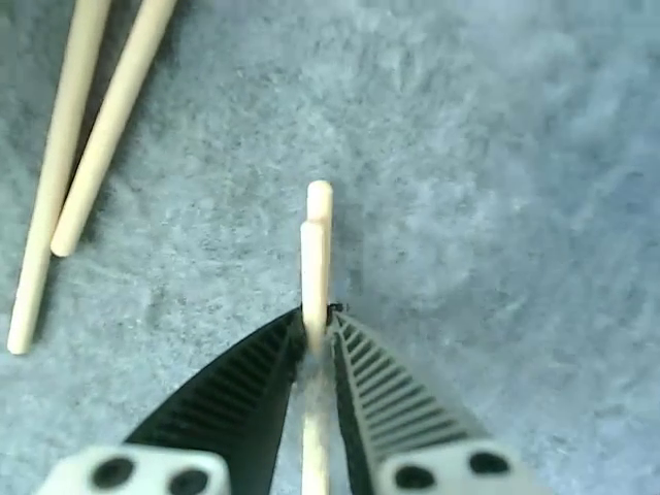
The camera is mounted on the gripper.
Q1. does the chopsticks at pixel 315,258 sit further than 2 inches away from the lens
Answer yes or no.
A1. Yes.

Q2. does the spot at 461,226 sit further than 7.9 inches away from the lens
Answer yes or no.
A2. No.

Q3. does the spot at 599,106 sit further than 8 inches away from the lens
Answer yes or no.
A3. No.

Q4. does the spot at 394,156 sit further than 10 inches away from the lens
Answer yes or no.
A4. No.

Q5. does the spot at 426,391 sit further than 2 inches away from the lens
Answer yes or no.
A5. Yes.

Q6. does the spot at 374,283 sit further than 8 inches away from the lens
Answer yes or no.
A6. No.

